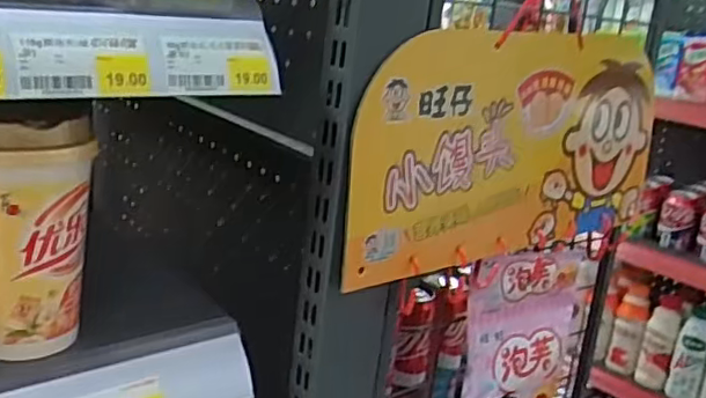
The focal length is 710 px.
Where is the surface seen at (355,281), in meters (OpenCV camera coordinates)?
(0.002, 0.054, 0.467)

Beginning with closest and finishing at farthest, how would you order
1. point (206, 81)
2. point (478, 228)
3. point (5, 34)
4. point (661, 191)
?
point (5, 34) → point (206, 81) → point (478, 228) → point (661, 191)

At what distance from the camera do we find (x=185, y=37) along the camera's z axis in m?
0.36

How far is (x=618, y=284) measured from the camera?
154.5 cm

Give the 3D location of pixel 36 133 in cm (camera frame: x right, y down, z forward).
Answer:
(-16.9, -3.5, 38.1)

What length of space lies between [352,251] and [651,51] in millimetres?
349

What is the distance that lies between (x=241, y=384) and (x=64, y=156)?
181mm

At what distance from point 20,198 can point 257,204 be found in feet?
0.96

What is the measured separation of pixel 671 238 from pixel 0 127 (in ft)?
4.30

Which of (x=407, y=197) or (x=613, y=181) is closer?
(x=407, y=197)

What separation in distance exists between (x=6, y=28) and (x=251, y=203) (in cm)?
36.6

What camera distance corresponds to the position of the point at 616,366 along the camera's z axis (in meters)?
1.55

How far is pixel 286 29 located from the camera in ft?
1.94

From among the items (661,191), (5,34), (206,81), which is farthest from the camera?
(661,191)

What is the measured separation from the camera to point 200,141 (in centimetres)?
73.1

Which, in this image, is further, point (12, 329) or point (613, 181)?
point (613, 181)

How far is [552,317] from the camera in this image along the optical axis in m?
0.61

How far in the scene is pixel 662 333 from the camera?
1.45 m

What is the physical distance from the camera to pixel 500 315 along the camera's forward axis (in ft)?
1.92

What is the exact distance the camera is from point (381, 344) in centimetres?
52.2

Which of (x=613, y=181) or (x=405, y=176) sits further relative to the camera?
(x=613, y=181)

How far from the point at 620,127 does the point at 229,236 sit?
38.3 cm

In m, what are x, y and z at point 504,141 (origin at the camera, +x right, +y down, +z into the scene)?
(0.110, -0.042, 0.522)
